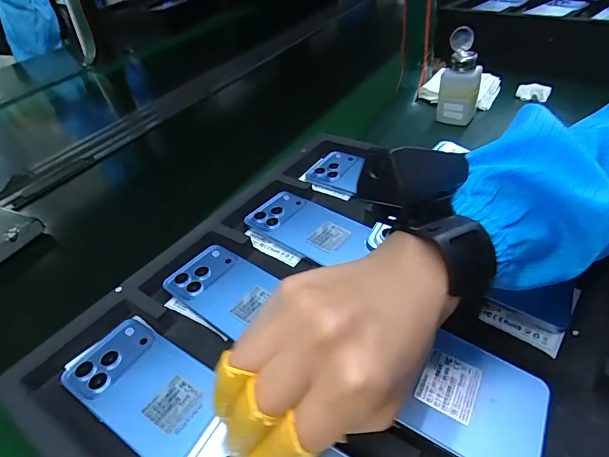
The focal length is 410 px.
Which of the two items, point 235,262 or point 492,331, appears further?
point 235,262

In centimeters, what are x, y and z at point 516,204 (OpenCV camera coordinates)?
(12.3, -1.4, 23.6)

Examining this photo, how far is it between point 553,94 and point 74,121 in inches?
61.06

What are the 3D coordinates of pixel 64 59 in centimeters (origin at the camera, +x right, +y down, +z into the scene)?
(-79.0, -55.7, 136.5)

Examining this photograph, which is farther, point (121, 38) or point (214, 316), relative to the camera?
point (121, 38)

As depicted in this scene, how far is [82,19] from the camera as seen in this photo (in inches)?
42.47

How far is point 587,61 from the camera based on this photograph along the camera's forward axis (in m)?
0.65

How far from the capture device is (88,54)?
108.1 cm

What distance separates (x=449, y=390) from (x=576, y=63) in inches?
25.59

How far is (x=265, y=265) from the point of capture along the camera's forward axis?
43.6 cm

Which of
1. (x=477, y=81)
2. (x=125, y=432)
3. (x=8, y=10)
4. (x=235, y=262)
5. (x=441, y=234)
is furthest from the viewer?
(x=8, y=10)

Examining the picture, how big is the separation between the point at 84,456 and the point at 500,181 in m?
0.33

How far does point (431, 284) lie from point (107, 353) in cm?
29.2

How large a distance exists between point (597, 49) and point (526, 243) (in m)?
0.61

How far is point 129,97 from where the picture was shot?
48.46 inches

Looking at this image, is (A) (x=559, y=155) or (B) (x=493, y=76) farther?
(B) (x=493, y=76)

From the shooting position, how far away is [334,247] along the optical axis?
43.8 centimetres

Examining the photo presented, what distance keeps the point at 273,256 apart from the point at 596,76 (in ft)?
2.01

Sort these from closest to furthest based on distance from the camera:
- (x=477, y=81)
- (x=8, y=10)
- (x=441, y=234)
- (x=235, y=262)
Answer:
(x=441, y=234) < (x=235, y=262) < (x=477, y=81) < (x=8, y=10)

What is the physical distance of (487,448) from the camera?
9.41 inches

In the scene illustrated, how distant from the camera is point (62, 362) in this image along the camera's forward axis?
368 mm

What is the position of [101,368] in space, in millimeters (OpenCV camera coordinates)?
(-172, 119, 351)

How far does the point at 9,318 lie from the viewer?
531 mm
